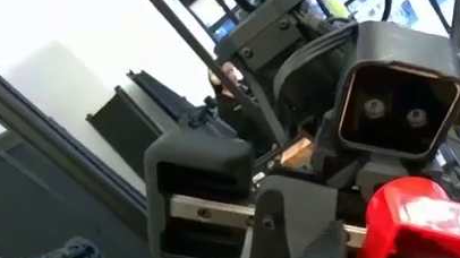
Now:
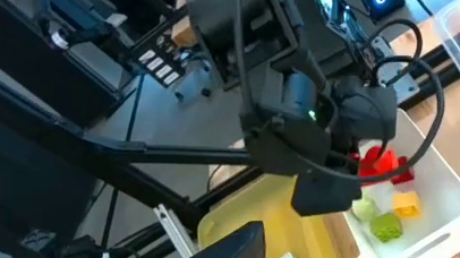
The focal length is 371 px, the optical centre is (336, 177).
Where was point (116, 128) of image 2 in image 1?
hidden
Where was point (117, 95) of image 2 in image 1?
hidden
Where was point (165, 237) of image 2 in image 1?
out of view
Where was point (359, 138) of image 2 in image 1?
out of view
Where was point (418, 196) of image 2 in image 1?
out of view
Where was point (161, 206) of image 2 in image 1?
out of view
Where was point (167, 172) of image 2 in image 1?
out of view
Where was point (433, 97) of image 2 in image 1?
out of view
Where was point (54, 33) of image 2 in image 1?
hidden
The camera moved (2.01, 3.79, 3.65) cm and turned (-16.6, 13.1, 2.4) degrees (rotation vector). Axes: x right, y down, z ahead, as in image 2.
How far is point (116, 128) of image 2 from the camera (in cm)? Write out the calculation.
Same point in image 1: hidden, so can't triangulate
Depth by eye: about 344.8 cm
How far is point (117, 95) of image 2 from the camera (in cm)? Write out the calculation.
Same point in image 1: hidden, so can't triangulate
Depth by eye: about 365.7 cm
